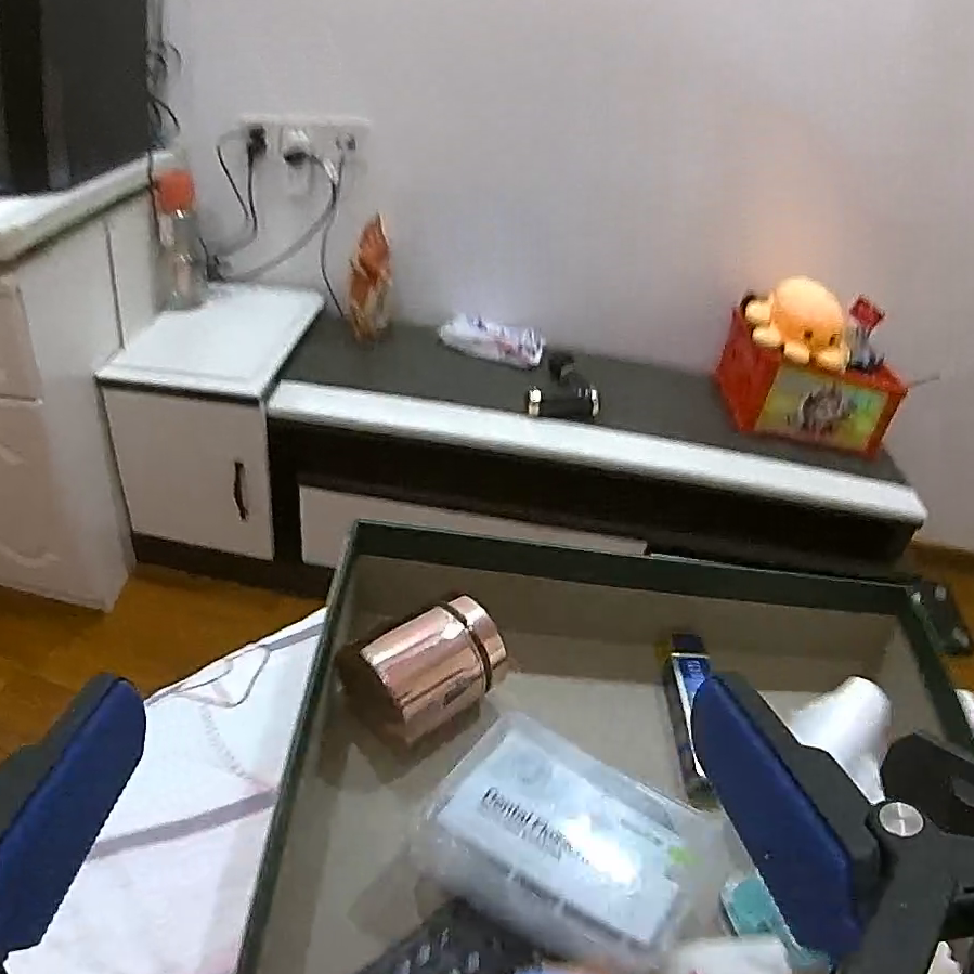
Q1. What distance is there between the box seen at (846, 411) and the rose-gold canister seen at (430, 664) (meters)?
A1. Approximately 1.142 meters.

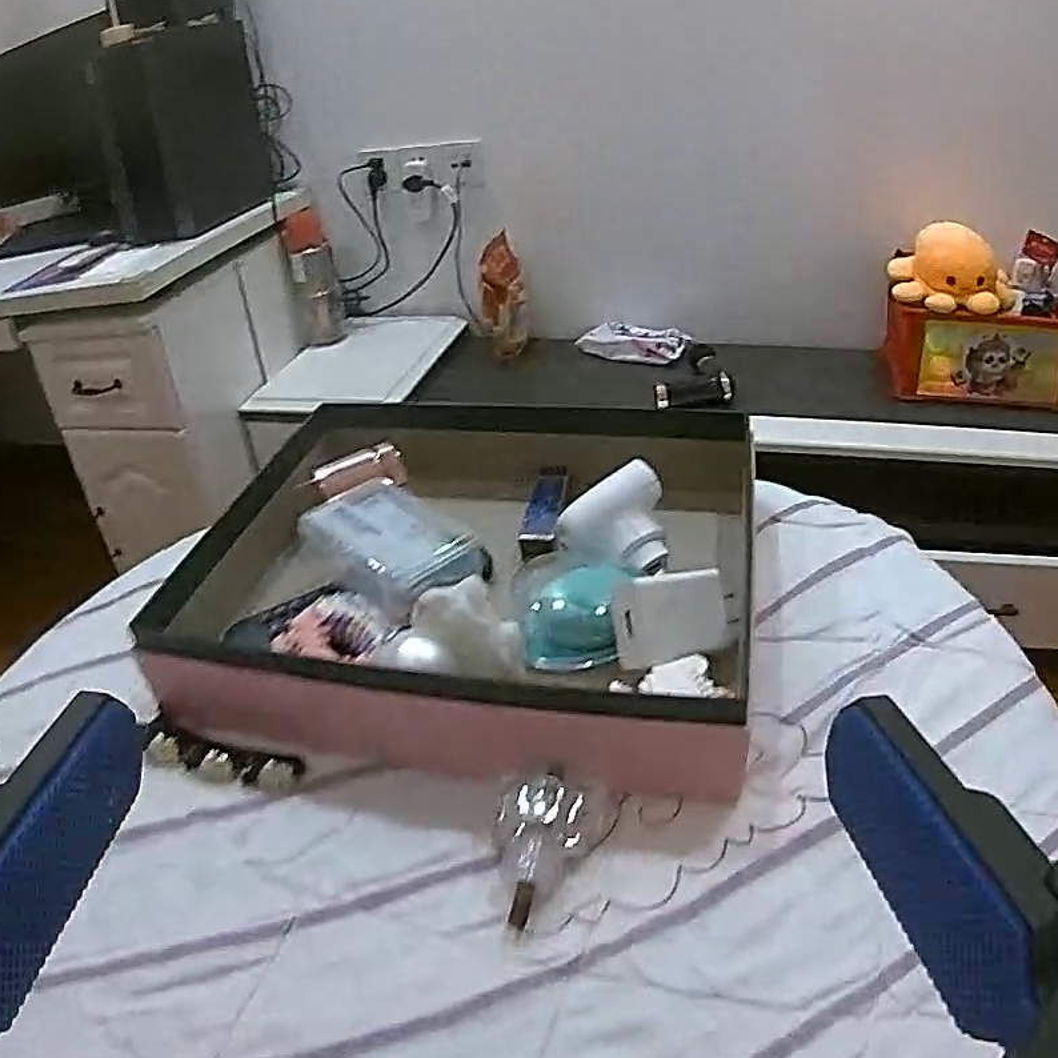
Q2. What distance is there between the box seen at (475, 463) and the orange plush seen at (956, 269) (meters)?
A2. Approximately 0.968 meters.

